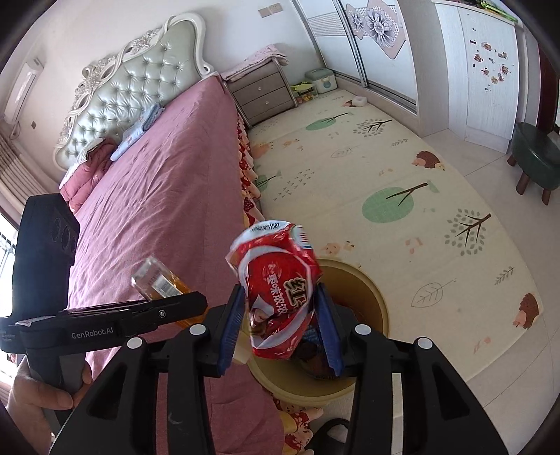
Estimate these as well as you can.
The 3D distance between the spot at pixel (323, 155) and the crumpled red snack wrapper near (277, 291) comes to 103.1 cm.
The 3D distance between the spot at pixel (287, 277) and the spot at pixel (299, 296) comes to 1.3 cm.
The 3D distance between the spot at pixel (206, 176) and the spot at pixel (206, 73) comes to 148.4 cm.
The 3D distance between the spot at pixel (362, 185) and the spot at pixel (184, 102) comes to 107.9 cm.
The depth of the spot at pixel (287, 277) is 11.4 cm.
The distance between the lens and the crumpled red snack wrapper near (277, 291) is 11.3 cm.
